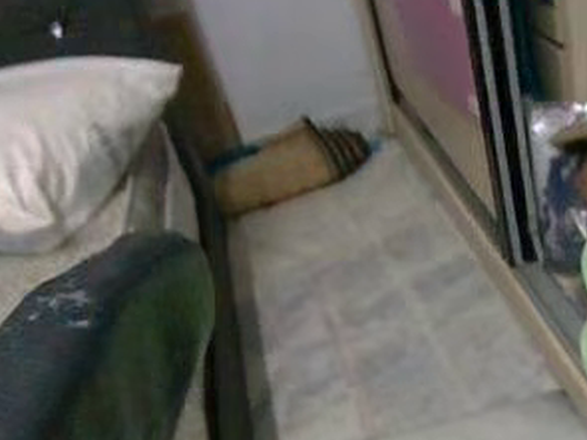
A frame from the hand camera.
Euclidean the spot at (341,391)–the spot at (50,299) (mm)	1200
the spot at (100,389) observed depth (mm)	72
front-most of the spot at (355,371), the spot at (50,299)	spot at (50,299)
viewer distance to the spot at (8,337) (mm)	74
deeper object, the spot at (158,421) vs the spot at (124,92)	spot at (124,92)
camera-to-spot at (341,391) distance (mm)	1248
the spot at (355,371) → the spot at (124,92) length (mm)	538
